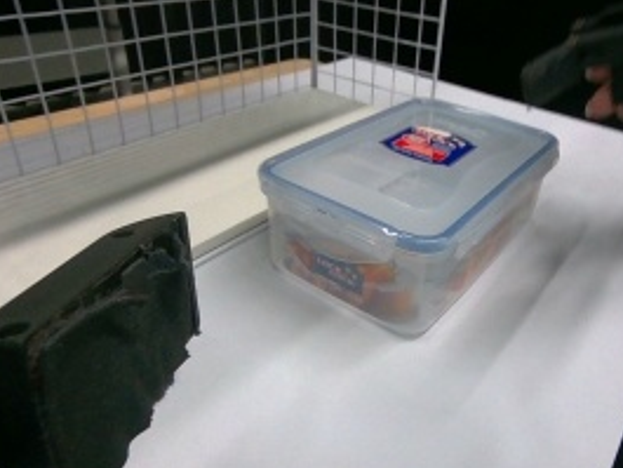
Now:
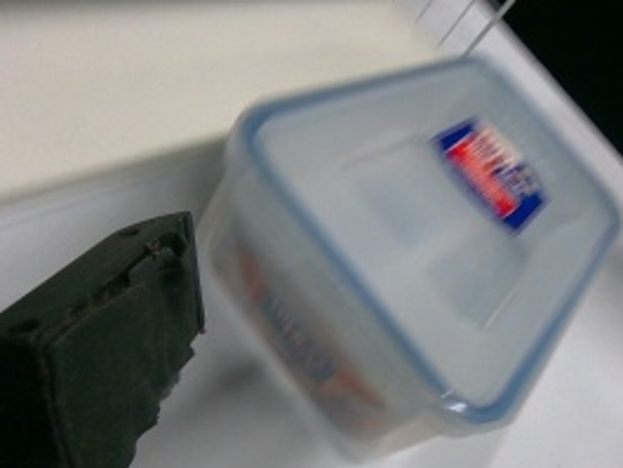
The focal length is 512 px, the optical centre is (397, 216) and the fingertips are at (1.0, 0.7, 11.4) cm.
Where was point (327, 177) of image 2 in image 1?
[318, 173]
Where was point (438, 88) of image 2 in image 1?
[386, 121]
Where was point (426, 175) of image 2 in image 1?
[382, 157]
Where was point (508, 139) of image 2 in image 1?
[437, 129]
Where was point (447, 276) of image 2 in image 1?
[402, 193]
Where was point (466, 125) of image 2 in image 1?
[405, 131]
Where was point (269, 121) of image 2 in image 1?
[278, 164]
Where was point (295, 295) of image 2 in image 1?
[320, 239]
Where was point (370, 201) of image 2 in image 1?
[346, 176]
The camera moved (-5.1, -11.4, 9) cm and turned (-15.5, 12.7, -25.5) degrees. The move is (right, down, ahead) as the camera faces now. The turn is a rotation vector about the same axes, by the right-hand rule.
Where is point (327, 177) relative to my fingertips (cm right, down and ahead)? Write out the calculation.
Same point in image 1: (318, 173)
Lens distortion: small
Corrected for the turn = (318, 173) rotated by (15.5, -12.7, 25.5) degrees = (252, -38)
Shift in y = -38 - 177 = -215 px
Pixels from centre = -38 - 216 = -254 px
Depth = (focal length * move down - pixels from centre * move ahead) / shift = (512 * (-11.4) - (-254) * 9) / (-215) = (-5836.8 - (-2286)) / (-215) = -3550.8 / (-215) = 16.5 cm
Right of the camera = (x - centre x) * depth / focal length = (327 - 397) * 16.5 / 512 = -2.3 cm
Down from the camera = (y - centre y) * depth / focal length = (177 - 216) * 16.5 / 512 = -1.3 cm
From the fingertips = (right, down, depth) - fingertips = (-2.3, -1.3, 16.5) - (1.0, 0.7, 11.4) = (-3.3, -2.0, 5.1) cm
If I closed now, would that point be between the fingertips? no
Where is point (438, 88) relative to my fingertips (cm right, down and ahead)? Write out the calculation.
Same point in image 1: (386, 121)
Lens distortion: small
Corrected for the turn = (386, 121) rotated by (15.5, -12.7, 25.5) degrees = (347, -55)
Shift in y = -55 - 88 = -143 px
Pixels from centre = -55 - 216 = -271 px
Depth = (focal length * move down - pixels from centre * move ahead) / shift = (512 * (-11.4) - (-271) * 9) / (-143) = (-5836.8 - (-2439)) / (-143) = -3397.8 / (-143) = 23.8 cm
Right of the camera = (x - centre x) * depth / focal length = (438 - 397) * 23.8 / 512 = 1.9 cm
Down from the camera = (y - centre y) * depth / focal length = (88 - 216) * 23.8 / 512 = -6.0 cm
From the fingertips = (right, down, depth) - fingertips = (1.9, -6.0, 23.8) - (1.0, 0.7, 11.4) = (0.9, -6.7, 12.4) cm
If I closed now, would that point be between the fingertips? no
